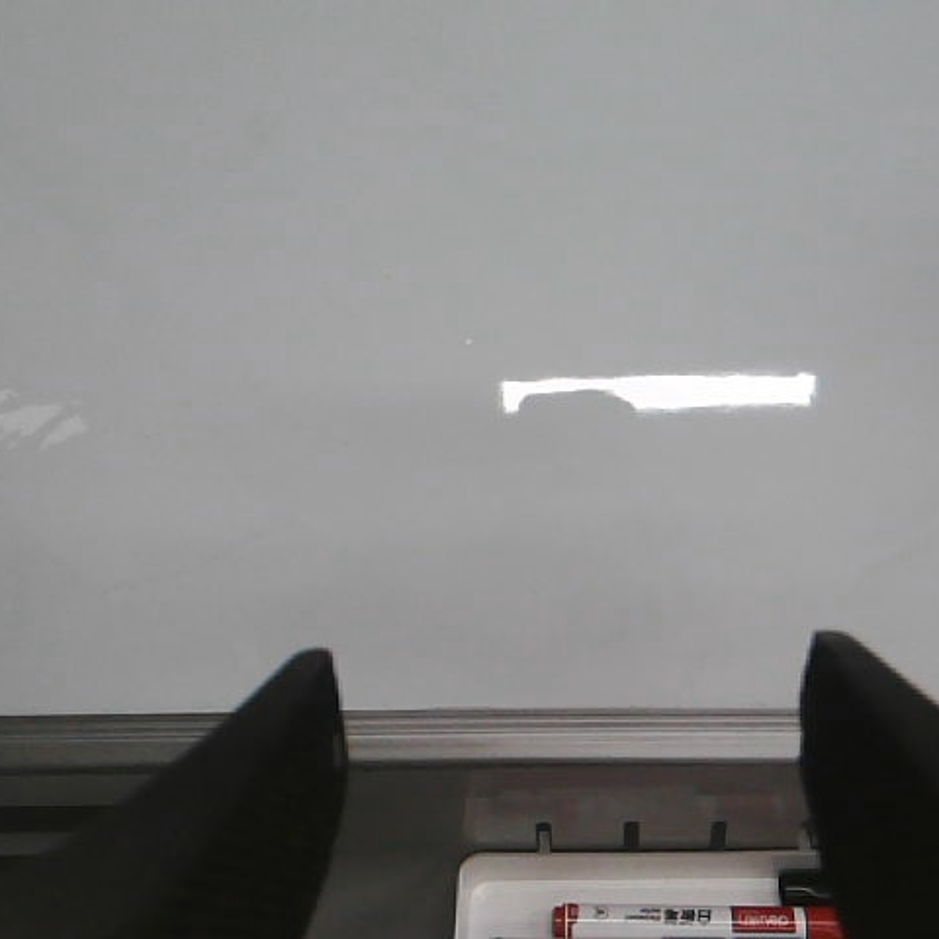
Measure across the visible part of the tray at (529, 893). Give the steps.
Actual size ≈ 14.5 cm
Edge pixels: (458, 896), (777, 892)
Size in pixels = √((777 − 458)² + (896 − 892)²) = 319 px
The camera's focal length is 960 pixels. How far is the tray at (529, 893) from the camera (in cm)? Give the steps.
Depth = focal length × actual size ÷ size in pixels = 960 × 14.5 ÷ 319 = 43.6 cm
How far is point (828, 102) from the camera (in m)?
0.32
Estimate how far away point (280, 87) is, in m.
0.32
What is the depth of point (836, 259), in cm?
32.3
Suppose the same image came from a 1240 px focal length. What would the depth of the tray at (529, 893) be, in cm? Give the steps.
Depth = focal length × actual size ÷ size in pixels = 1240 × 14.5 ÷ 319 = 56.4 cm
